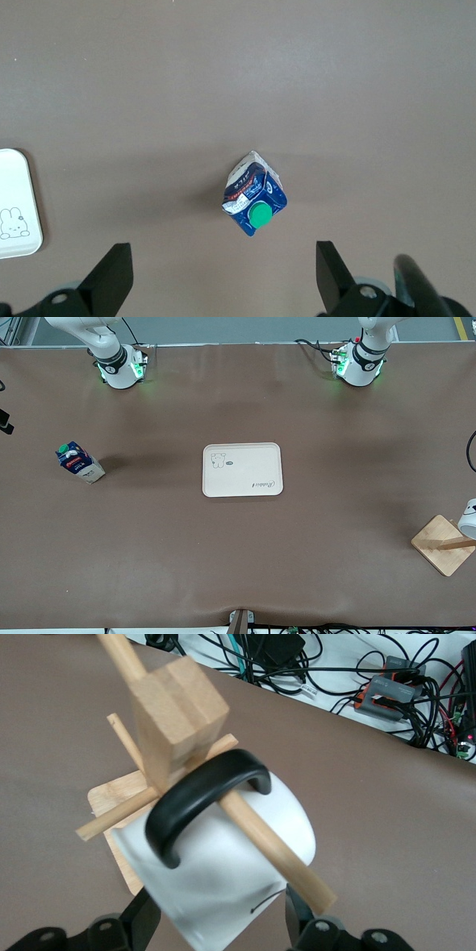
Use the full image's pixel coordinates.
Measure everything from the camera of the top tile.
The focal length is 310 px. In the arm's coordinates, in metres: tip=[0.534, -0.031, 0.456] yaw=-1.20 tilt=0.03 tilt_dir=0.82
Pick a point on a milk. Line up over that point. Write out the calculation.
Milk: pixel (256, 203)
Going straight down, the gripper lands at: (239, 142)
Offset right in the picture ≈ 0.025 m
Offset up in the picture ≈ -0.061 m
Picture right, in the arm's axes = (cos(yaw), sin(yaw)) = (cos(-1.20), sin(-1.20)) = (0.362, -0.932)
Picture up, in the arm's axes = (-sin(yaw), cos(yaw)) = (0.932, 0.362)
Move = offset right * picture right + offset up * picture up = 0.025 * (0.362, -0.932) + (-0.061) * (0.932, 0.362) = (-0.048, -0.045) m
Goal = tip + move = (0.534, -0.031) + (-0.048, -0.045) = (0.486, -0.076) m
Length of the move = sqrt((-0.048)^2 + (-0.045)^2) = 0.066 m
Lined up before the move (within 0.02 m)? 0.066 >= 0.02, so no
